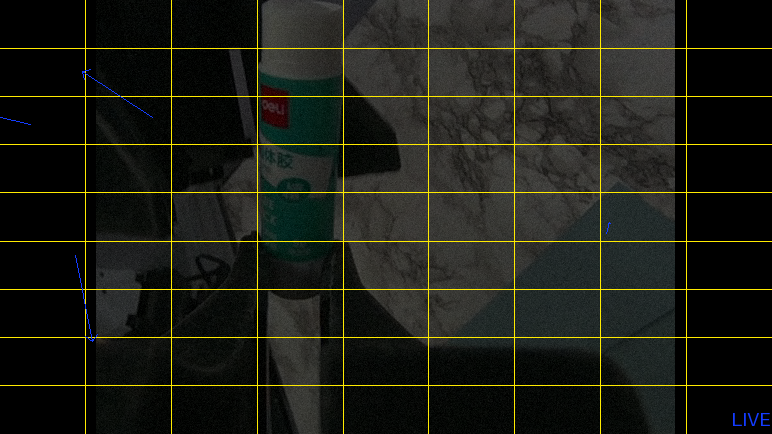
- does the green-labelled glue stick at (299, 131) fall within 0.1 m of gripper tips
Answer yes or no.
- yes
